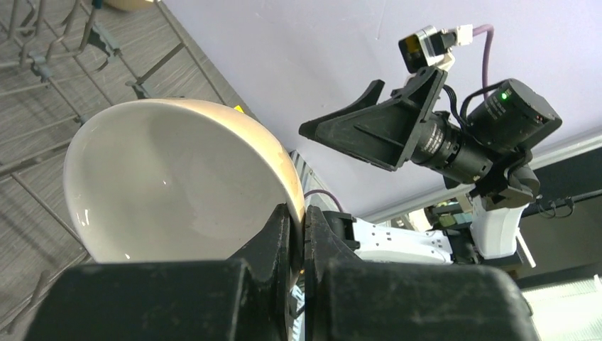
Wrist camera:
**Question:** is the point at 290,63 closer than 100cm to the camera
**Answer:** Yes.

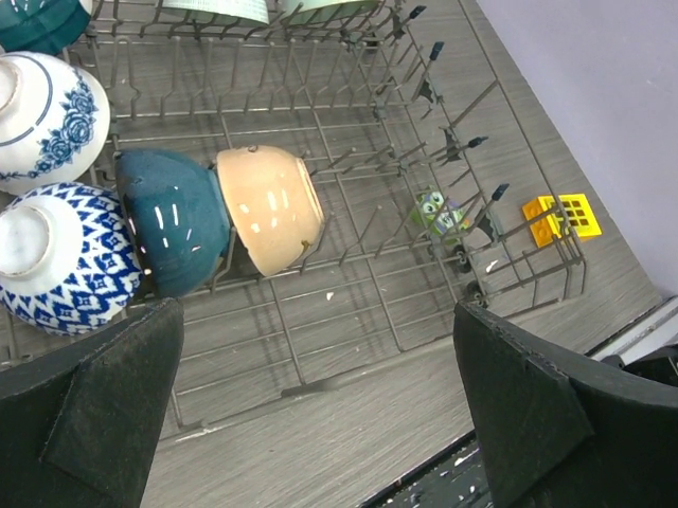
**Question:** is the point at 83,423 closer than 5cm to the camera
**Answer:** No.

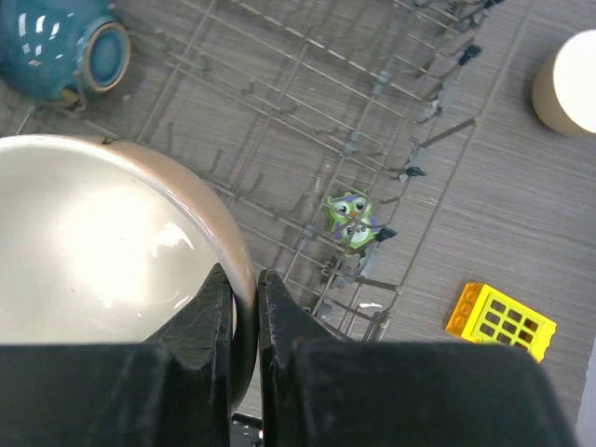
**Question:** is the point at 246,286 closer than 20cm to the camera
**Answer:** Yes.

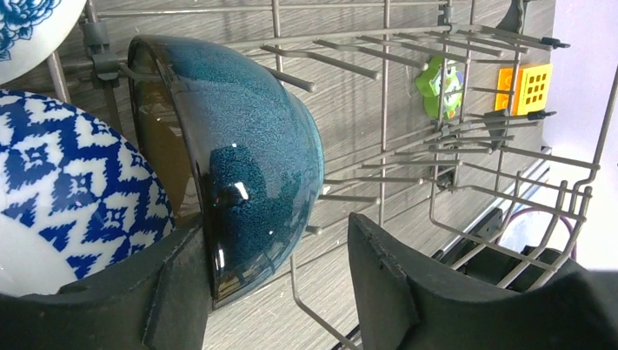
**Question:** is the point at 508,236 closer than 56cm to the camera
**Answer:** No.

